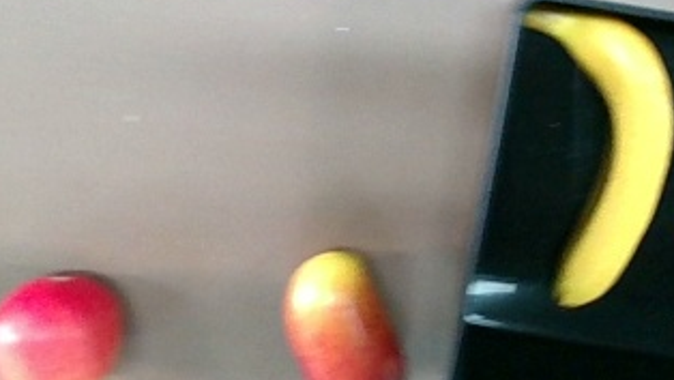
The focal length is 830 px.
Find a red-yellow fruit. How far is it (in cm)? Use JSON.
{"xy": [340, 331], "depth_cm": 50.8}
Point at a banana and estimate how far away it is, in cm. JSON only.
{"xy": [612, 52], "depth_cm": 46.8}
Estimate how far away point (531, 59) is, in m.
0.506
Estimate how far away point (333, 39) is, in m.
0.510
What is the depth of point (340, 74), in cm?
51.5
